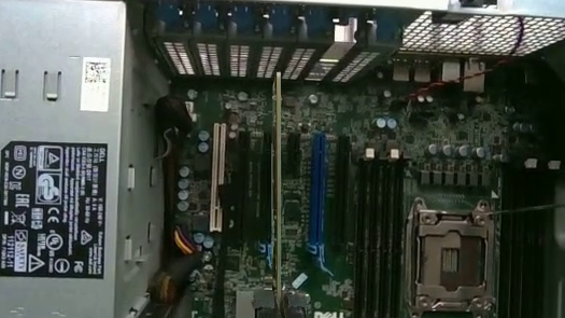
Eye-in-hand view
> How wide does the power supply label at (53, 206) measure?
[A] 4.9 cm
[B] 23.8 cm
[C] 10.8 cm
[A]
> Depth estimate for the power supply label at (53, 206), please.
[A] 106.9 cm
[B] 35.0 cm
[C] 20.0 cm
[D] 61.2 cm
[C]
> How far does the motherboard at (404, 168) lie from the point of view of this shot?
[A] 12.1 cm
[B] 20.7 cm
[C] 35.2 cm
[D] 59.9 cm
[C]
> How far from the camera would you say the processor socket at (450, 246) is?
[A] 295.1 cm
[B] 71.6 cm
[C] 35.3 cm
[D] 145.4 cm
[C]
